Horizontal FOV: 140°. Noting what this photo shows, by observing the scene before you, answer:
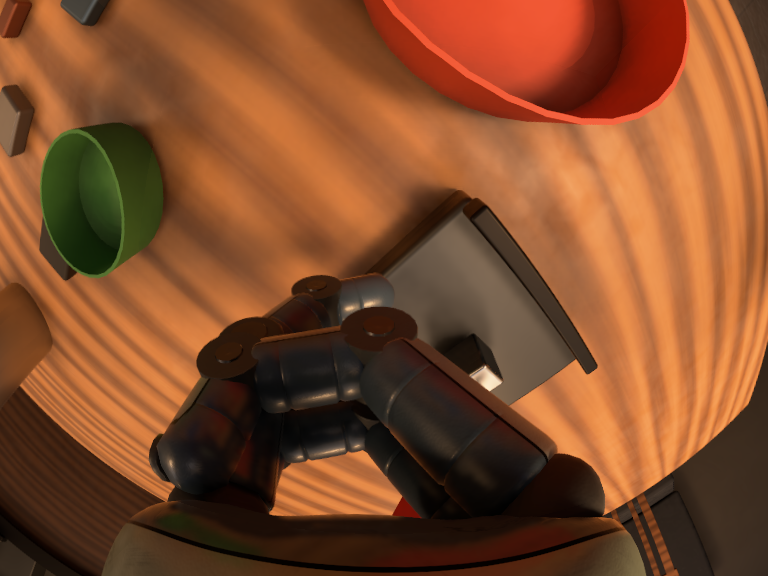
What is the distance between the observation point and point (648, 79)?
0.085m

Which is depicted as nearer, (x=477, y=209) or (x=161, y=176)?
(x=477, y=209)

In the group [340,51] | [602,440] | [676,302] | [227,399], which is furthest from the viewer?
[602,440]

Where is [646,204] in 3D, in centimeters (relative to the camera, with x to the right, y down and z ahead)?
(17.4, -5.5, 15.1)

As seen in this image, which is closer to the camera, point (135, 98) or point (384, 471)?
point (384, 471)

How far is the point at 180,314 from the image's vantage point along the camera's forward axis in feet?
0.631

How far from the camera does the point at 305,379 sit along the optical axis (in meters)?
0.061

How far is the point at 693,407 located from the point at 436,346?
47.6cm

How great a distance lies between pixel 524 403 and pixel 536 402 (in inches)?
0.48

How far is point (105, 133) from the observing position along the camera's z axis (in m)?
0.103

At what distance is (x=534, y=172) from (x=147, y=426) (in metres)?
0.446

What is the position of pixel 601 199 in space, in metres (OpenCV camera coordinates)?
(0.131, -0.053, 0.152)

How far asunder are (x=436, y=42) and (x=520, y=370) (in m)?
0.193

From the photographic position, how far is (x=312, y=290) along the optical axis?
4.19 inches

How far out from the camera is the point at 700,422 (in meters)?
0.315

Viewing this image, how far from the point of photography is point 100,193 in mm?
142

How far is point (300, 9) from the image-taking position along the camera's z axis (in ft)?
0.349

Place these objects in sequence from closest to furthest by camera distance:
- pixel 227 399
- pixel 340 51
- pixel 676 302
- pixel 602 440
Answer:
1. pixel 227 399
2. pixel 340 51
3. pixel 676 302
4. pixel 602 440

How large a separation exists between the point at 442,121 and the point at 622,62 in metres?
0.115

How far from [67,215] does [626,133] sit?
363 mm

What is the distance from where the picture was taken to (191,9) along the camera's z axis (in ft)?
0.322

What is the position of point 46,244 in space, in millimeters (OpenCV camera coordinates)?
(-268, -34, 142)

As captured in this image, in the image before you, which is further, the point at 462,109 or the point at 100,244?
the point at 100,244
